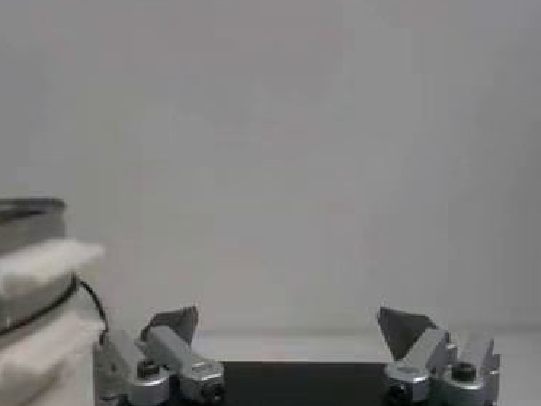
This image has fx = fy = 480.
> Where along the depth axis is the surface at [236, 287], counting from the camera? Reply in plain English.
65.0 cm from the camera.
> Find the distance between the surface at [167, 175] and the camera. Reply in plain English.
The surface at [167, 175] sits about 63.6 cm away.
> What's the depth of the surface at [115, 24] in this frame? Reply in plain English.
61.5 cm or so.
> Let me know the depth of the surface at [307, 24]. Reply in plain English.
58.0 cm from the camera.
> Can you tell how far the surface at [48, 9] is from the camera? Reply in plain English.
The depth is 62.5 cm.
